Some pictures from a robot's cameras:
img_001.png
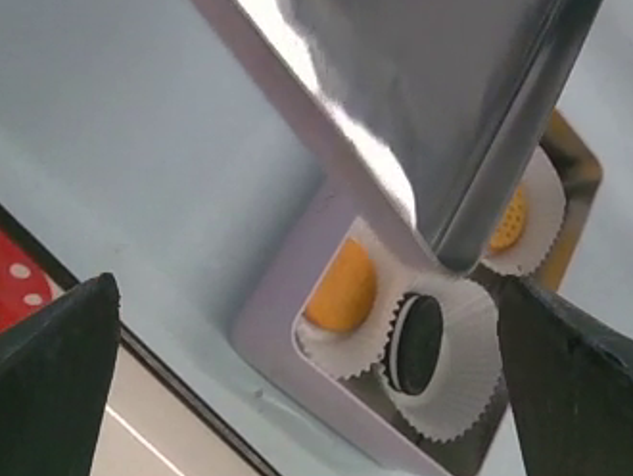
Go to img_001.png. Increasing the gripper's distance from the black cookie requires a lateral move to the left.
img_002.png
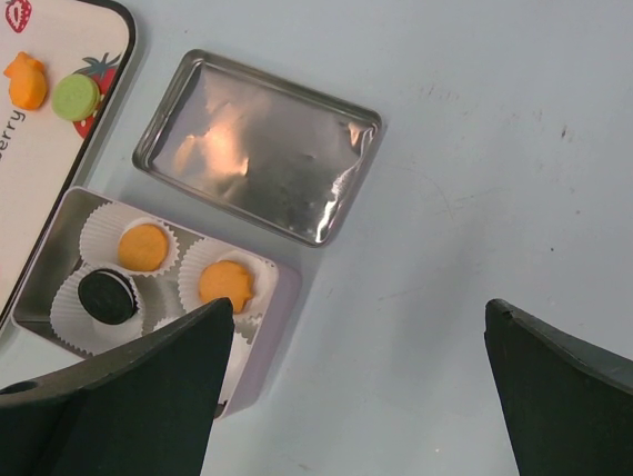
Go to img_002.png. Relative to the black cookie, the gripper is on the right.
